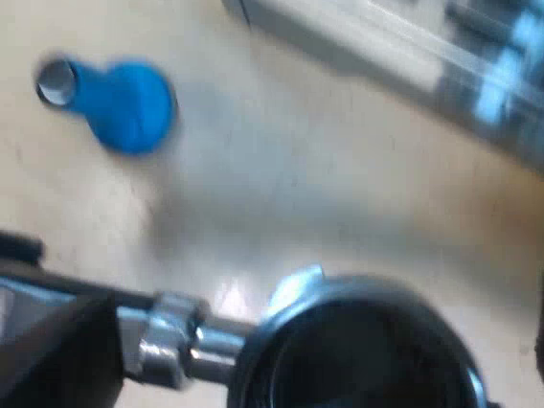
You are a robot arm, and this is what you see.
Operator: Measure the width of the blue tamper from the image.
Robot: Probably around 46 millimetres.
